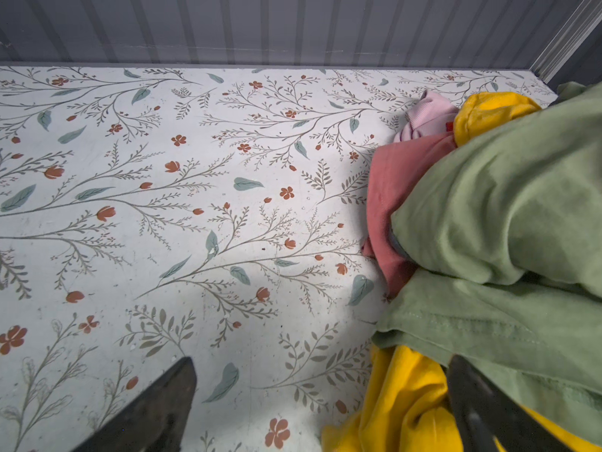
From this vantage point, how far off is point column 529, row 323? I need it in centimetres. approximately 14.0 centimeters
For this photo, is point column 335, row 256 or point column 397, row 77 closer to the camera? point column 335, row 256
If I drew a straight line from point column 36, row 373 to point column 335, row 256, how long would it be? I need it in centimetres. approximately 23.2 centimeters
